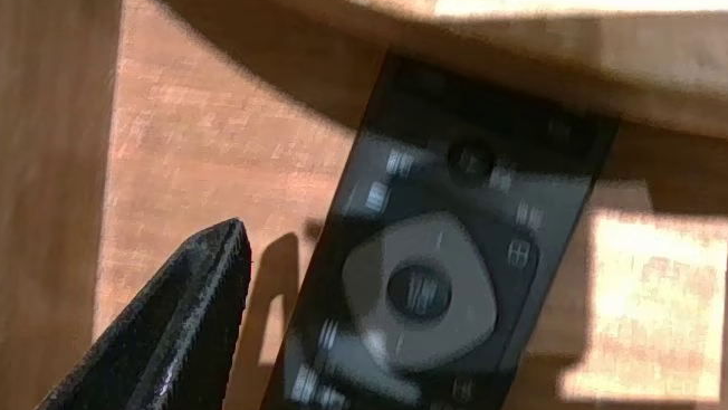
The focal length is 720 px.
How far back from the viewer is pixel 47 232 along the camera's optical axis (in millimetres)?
178

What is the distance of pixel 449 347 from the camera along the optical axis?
157 mm

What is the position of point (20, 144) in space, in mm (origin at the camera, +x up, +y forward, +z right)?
(13, 166, -74)

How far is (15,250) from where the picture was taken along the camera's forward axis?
16.7 cm

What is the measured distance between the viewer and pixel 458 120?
0.519ft

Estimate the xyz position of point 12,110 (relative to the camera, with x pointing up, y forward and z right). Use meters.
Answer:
(0.020, 0.163, -0.074)

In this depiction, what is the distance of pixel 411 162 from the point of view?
160mm

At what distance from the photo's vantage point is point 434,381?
0.517ft

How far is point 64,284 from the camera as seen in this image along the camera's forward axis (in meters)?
0.184

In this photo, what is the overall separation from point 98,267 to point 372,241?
0.268 feet

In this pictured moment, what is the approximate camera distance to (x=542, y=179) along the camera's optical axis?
0.505 feet

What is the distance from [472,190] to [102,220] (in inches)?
4.07

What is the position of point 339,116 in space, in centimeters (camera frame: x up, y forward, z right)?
(2.1, 18.1, -0.6)

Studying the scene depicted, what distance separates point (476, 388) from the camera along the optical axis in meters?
0.156
